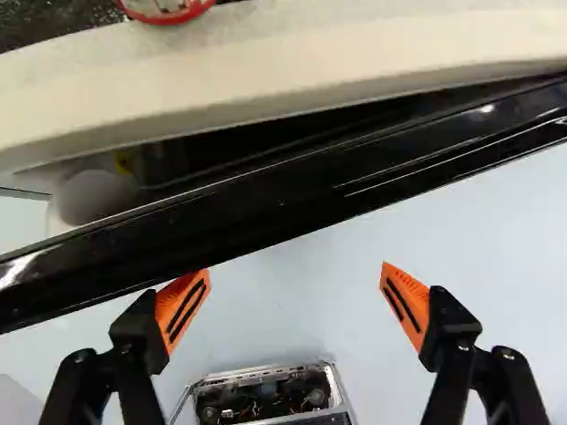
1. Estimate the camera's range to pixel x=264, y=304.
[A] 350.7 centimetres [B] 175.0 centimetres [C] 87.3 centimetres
C
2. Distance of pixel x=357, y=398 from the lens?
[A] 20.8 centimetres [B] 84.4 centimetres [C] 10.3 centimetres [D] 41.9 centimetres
B
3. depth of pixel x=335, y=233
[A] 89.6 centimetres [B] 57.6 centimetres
A
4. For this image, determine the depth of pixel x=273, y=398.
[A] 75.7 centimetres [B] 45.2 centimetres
A
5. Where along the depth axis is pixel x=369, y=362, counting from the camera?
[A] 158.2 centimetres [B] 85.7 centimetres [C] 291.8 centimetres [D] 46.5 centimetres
B
